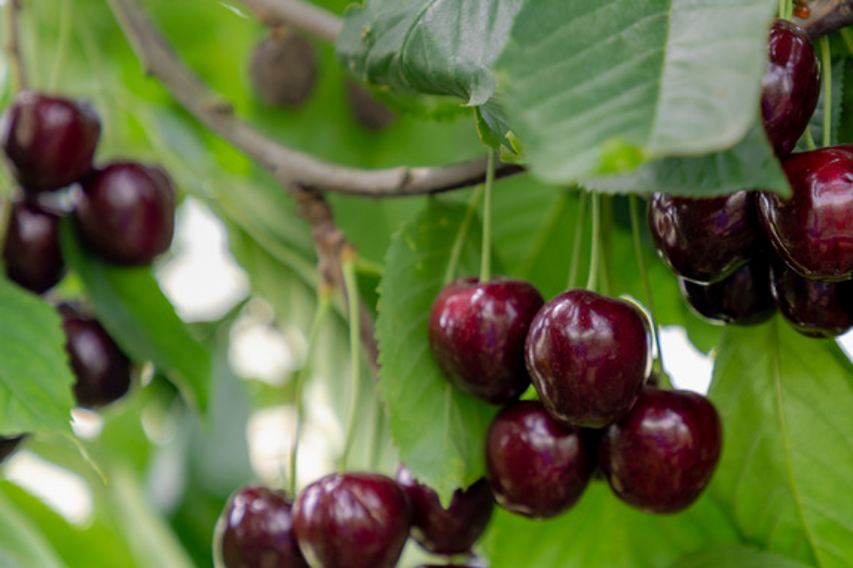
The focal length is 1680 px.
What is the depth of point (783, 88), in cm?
28.2
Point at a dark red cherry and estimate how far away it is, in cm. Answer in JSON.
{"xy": [587, 357], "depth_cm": 31.1}
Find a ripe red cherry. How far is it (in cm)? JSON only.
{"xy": [788, 86], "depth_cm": 28.2}
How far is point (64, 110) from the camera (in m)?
0.423
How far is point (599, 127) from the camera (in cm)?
24.8
